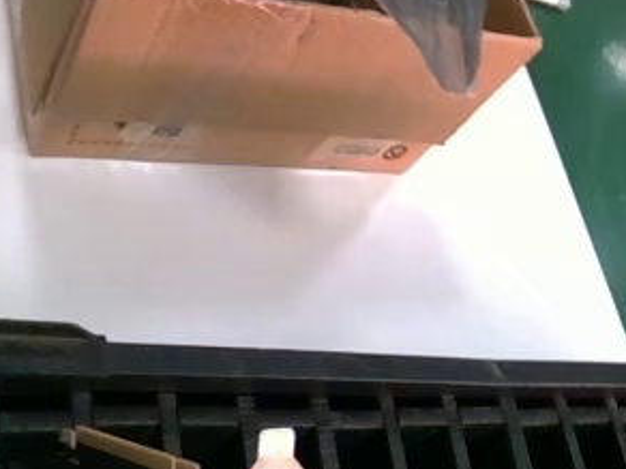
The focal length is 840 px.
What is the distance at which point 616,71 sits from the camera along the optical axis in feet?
7.89

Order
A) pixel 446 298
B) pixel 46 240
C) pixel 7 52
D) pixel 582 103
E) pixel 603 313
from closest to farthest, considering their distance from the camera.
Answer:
pixel 46 240
pixel 7 52
pixel 446 298
pixel 603 313
pixel 582 103

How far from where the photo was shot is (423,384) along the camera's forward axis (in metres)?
0.42

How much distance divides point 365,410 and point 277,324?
0.16 meters

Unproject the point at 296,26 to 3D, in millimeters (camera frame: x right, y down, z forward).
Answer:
(-10, -120, 496)

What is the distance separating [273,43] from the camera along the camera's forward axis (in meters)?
0.50

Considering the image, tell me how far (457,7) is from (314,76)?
164mm

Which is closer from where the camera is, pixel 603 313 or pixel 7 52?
pixel 7 52

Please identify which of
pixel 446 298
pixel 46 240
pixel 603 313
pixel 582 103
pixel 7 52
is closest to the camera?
pixel 46 240

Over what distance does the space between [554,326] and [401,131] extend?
0.20 m

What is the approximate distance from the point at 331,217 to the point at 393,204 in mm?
62

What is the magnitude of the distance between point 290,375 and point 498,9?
33.6cm

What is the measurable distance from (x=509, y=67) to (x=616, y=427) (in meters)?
0.24

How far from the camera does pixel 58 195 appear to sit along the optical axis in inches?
21.25

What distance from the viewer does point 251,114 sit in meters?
0.57

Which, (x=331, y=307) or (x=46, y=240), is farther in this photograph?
(x=331, y=307)

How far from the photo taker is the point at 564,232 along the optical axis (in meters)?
0.76

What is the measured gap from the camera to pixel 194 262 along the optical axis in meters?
0.56

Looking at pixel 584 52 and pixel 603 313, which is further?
pixel 584 52

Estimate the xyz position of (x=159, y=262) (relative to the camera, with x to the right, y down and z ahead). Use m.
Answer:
(-0.102, 0.019, 0.551)

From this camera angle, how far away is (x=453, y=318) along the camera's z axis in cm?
64.7

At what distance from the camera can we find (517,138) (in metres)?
0.79

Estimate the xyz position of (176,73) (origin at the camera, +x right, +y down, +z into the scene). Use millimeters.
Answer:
(-82, -96, 506)
